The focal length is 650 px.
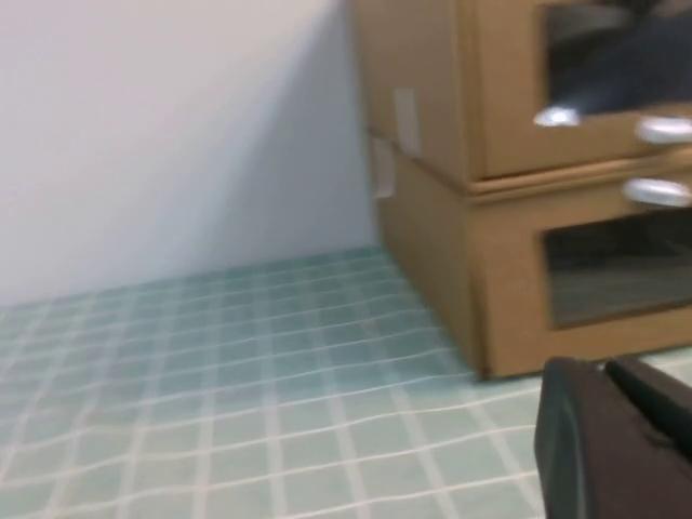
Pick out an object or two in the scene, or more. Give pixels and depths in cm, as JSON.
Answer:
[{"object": "pale wall", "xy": [162, 129], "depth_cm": 72.8}]

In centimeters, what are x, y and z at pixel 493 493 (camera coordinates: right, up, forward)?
(9.0, -13.1, 38.5)

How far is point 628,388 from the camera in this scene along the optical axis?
0.334ft

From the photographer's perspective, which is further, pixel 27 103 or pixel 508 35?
pixel 27 103

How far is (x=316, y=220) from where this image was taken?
0.791 meters

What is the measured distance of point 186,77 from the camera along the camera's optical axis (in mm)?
715

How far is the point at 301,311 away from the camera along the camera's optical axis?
64.4 cm

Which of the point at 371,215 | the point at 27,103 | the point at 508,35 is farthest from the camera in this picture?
the point at 371,215

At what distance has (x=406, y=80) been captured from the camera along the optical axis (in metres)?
0.541

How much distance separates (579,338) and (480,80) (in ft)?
0.668

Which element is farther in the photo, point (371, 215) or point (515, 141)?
point (371, 215)

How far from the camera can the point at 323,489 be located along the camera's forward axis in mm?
403

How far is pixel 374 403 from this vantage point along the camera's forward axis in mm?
482

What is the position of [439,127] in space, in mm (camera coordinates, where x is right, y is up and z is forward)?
(73, 103, 476)

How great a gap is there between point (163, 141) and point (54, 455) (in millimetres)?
382

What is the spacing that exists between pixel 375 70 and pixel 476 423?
1.175 feet

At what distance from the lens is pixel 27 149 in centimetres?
71.2
